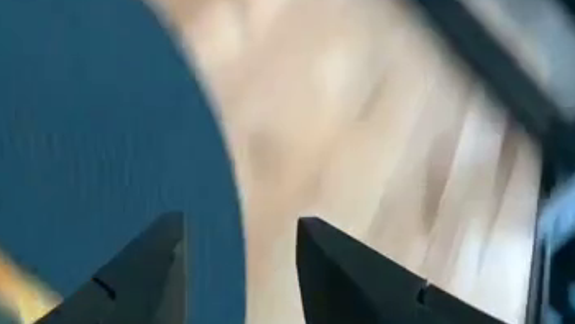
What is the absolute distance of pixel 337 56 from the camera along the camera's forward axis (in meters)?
0.391

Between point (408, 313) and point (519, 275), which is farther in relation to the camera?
point (519, 275)

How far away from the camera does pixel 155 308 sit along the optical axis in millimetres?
65

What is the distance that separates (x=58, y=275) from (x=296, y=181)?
0.490 feet

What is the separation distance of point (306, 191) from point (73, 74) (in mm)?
143

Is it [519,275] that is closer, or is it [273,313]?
[273,313]

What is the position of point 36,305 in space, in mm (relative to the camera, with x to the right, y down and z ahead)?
(-90, 52, 181)

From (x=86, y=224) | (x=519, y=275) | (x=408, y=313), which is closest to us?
(x=408, y=313)

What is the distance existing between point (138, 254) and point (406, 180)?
0.314 m

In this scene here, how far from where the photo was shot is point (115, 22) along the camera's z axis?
261 mm

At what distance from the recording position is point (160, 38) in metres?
0.278

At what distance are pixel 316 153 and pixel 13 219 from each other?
0.186 metres

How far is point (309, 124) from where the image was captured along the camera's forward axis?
335 mm

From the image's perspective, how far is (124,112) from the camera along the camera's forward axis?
24.1 centimetres

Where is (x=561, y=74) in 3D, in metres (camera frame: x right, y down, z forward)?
(0.310, -0.101, 0.666)

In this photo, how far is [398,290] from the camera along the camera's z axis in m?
0.078

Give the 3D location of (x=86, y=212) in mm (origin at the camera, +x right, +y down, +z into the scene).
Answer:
(-82, 21, 208)

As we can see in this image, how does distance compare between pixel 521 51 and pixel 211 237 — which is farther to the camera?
pixel 521 51

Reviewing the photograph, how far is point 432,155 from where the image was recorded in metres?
0.417

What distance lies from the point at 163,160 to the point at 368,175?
6.05 inches

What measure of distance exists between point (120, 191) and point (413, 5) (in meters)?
0.368

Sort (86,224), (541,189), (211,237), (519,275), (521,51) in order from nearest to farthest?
(86,224), (211,237), (519,275), (541,189), (521,51)

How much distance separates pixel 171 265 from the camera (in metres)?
0.080
